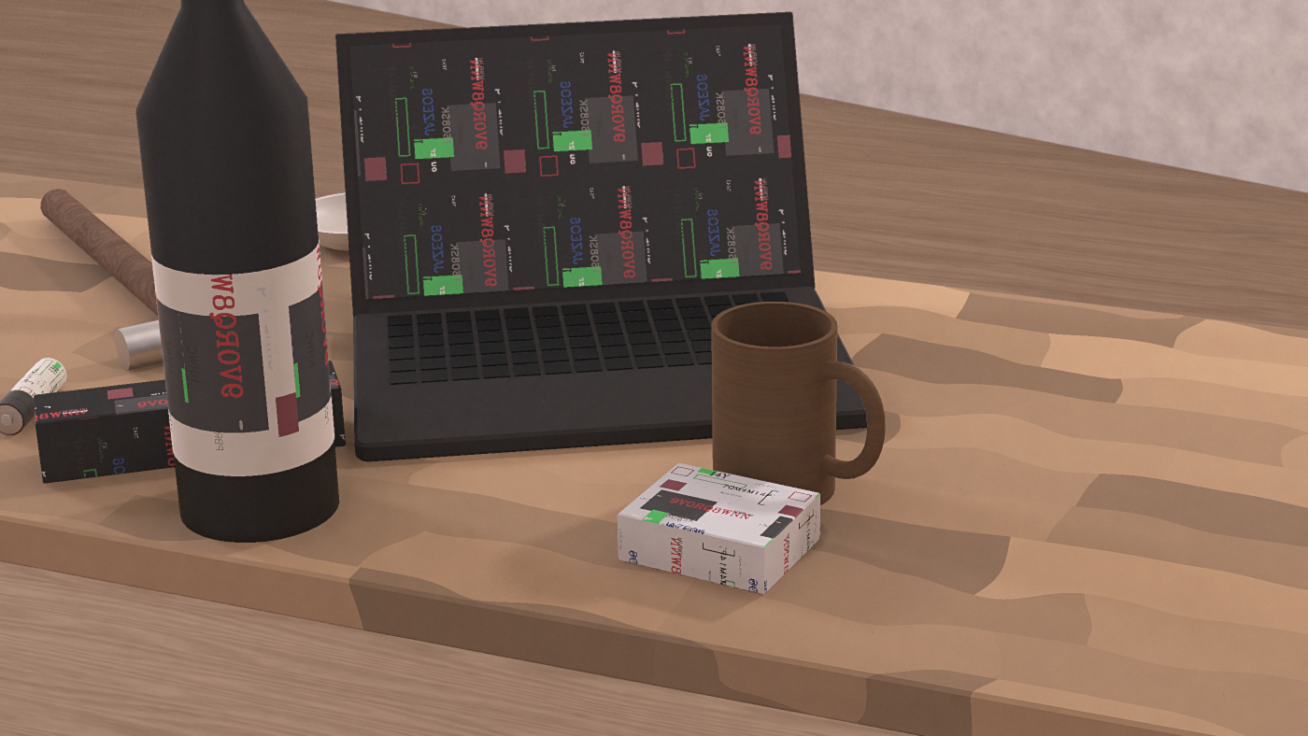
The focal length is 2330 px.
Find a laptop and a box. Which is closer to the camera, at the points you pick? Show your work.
Laptop: at (565, 226), depth: about 154.7 cm
Box: at (719, 528), depth: about 120.3 cm
Comparison: 120.3 < 154.7
Answer: box
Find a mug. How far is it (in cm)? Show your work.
Location: (785, 398)
Opposite edges: (798, 304), (798, 488)
Apparent size = 488 - 304 = 184 px
Physical size: about 10.4 cm
Distance from the camera = focal length * physical size / apparent size = 2330 * 10.4 / 184 = 131.7 cm
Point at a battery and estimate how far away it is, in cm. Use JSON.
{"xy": [24, 391], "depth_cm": 140.1}
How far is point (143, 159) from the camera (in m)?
1.198
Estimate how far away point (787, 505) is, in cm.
122.5
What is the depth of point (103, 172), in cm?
431.2
